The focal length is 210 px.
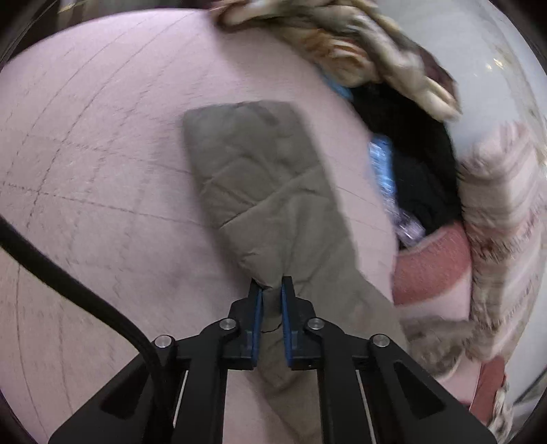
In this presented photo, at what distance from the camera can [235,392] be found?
110 mm

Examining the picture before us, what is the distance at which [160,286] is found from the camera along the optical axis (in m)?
0.095

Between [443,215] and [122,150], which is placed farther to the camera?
[443,215]

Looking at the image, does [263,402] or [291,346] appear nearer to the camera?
[291,346]

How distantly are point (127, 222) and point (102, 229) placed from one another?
0.015 metres

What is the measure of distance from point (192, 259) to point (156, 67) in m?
0.140

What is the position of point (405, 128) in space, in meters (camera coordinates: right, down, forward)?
(0.276, -0.206, 0.330)

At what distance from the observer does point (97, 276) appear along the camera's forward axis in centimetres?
7.4

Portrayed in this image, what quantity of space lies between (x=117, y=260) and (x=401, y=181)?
42.9 cm

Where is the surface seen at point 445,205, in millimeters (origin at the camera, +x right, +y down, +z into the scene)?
(409, -55, 363)

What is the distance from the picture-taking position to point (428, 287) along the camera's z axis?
14.99 inches

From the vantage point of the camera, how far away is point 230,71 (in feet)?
0.467

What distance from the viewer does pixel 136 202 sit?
9.2cm

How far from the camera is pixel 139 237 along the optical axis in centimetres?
9.2

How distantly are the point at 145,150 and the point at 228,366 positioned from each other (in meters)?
0.115

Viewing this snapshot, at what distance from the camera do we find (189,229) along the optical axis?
111mm

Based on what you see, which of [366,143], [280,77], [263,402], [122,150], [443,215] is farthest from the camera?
[443,215]
